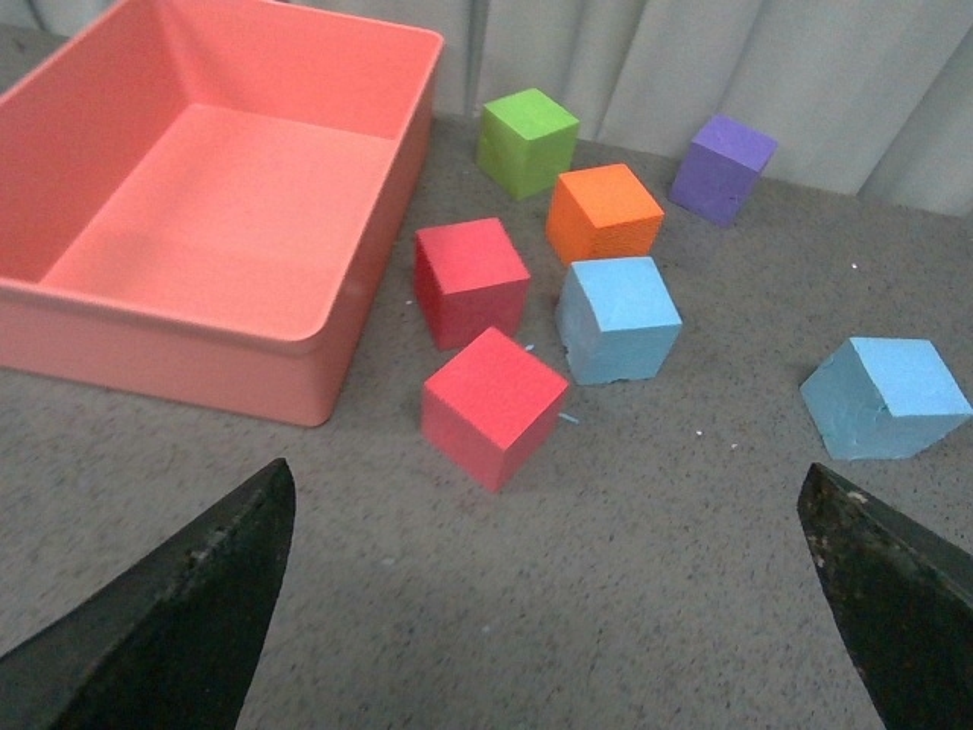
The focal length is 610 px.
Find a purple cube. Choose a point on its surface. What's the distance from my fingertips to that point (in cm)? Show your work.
Where the fingertips would meet: pixel (547, 484), depth ~ 10.2 cm
Purple cube: pixel (727, 155), depth ~ 50.2 cm
Ahead = object depth - fingertip depth = 50.2 - 10.2 = 40.0 cm
Right of the fingertips ~ 19.1 cm
Down from the fingertips ~ -20.0 cm
Straight-line distance = sqrt(ahead**2 + right**2 + down**2) = sqrt(40.0**2 + 19.1**2 + (-20.0)**2) = 48.6 cm
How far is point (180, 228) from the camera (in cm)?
46.0
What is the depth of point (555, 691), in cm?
30.1
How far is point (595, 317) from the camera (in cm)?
37.7
